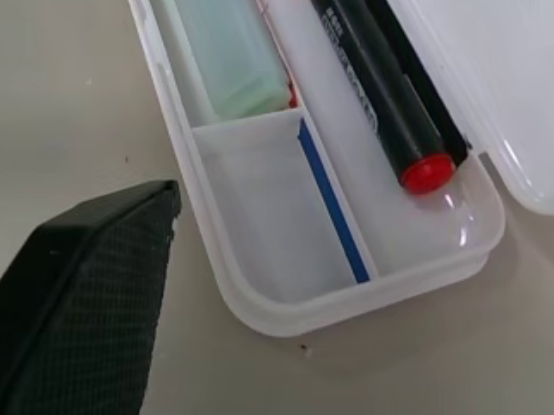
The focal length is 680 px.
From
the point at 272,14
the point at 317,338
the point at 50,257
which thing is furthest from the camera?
the point at 272,14

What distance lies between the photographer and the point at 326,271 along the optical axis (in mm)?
193

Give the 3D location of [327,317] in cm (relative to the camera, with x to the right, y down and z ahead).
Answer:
(1.4, 2.9, 18.3)

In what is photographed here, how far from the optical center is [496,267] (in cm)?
20.6

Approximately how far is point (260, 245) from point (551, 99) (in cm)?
9.7

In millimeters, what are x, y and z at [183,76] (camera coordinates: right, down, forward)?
(-30, -42, 222)

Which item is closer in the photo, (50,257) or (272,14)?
(50,257)

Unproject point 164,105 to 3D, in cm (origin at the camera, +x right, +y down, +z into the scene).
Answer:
(-3.3, -3.1, 20.7)

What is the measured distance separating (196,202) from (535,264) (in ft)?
0.347

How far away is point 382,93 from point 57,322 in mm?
159

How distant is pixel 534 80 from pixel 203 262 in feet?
0.373

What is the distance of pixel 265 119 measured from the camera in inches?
7.96

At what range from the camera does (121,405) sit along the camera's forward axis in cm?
8.3

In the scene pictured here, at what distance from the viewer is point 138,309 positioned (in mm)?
89

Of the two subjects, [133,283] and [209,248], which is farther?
[209,248]

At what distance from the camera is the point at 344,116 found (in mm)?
220

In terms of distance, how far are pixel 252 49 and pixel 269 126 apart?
2.6 cm

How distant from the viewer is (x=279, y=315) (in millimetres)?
175

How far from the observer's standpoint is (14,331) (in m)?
0.065

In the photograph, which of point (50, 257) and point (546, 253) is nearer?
point (50, 257)

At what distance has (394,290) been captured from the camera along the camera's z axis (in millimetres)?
187

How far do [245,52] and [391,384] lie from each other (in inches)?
4.20

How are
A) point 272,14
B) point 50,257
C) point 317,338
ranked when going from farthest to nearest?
point 272,14 → point 317,338 → point 50,257
